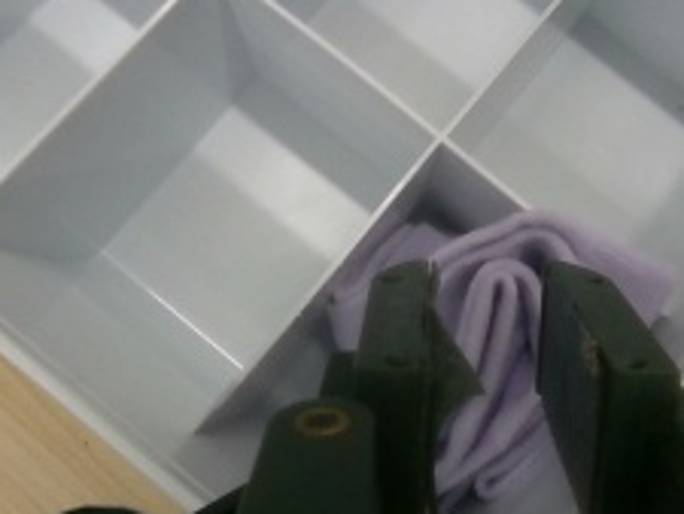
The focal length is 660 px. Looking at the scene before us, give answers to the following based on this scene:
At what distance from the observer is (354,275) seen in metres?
0.153

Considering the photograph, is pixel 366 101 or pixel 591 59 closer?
pixel 366 101

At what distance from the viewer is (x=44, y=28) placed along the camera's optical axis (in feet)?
0.666

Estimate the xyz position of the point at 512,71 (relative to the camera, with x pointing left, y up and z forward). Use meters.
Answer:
(-0.040, 0.044, 0.152)

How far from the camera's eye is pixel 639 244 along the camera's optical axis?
183mm

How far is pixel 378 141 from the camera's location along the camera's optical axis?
6.51 inches

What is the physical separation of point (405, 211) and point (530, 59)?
0.163ft

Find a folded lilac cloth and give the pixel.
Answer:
(497, 348)

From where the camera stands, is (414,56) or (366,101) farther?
(414,56)

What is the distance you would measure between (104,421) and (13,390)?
3.81 inches

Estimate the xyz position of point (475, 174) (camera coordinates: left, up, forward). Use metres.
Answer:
(-0.027, 0.016, 0.131)

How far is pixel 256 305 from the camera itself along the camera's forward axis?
188mm

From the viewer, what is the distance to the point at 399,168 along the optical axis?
17.3 cm

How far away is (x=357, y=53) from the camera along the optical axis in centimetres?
19.7

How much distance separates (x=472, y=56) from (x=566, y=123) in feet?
0.114

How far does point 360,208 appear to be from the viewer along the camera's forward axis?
0.190 metres

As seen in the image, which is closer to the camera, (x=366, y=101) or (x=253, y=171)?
(x=366, y=101)

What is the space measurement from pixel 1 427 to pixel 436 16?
0.551 feet
